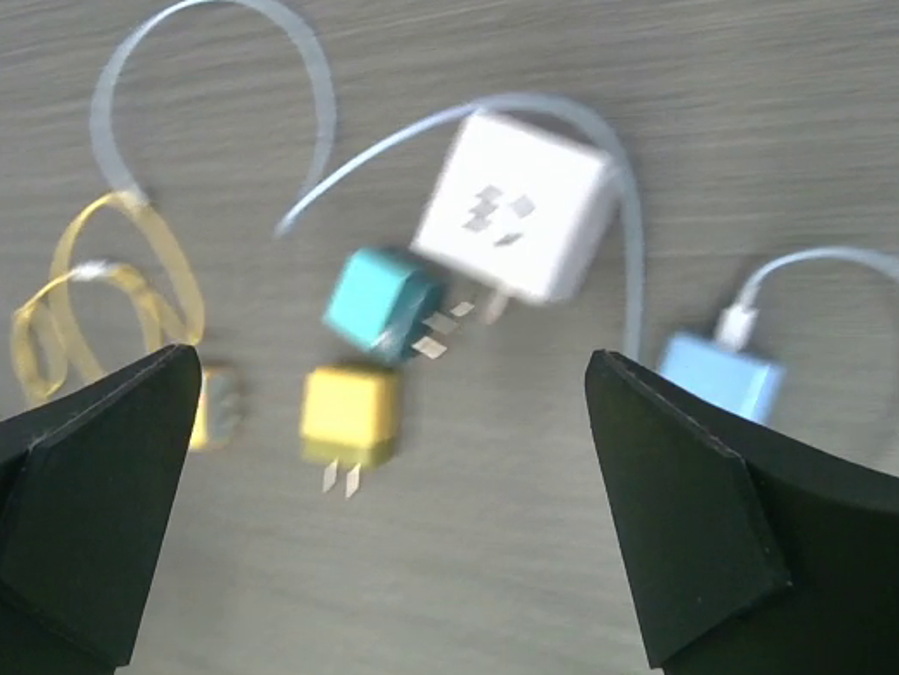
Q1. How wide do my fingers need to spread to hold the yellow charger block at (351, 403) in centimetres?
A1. Looks like 4.7 centimeters.

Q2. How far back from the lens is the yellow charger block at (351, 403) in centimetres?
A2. That's 32.3 centimeters.

